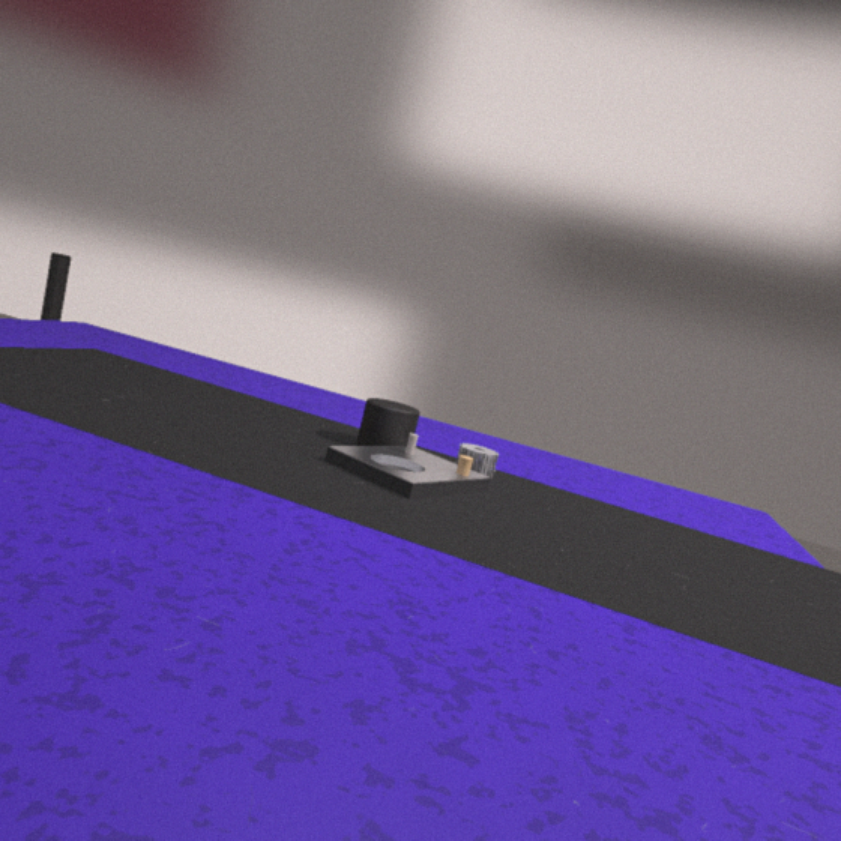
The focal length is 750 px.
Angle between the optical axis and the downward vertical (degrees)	81°
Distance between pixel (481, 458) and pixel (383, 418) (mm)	75 mm
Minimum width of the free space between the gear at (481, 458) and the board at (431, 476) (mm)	23 mm
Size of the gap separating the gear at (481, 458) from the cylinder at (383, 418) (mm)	34 mm
